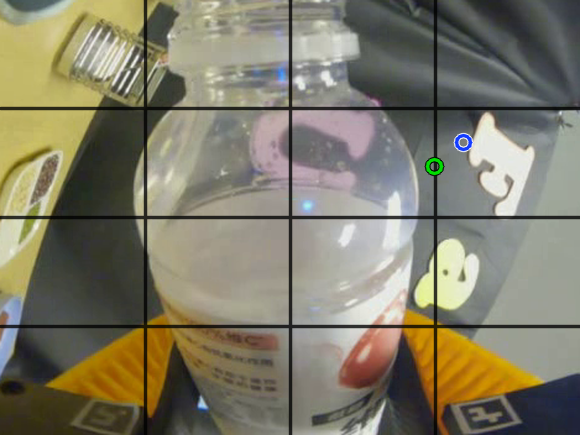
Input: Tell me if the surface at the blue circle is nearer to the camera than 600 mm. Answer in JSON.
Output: {"answer": false}
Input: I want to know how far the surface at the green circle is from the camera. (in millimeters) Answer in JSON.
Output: {"answer_mm": 1067}
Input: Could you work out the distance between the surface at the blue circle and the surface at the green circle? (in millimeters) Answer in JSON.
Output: {"answer_mm": 144}
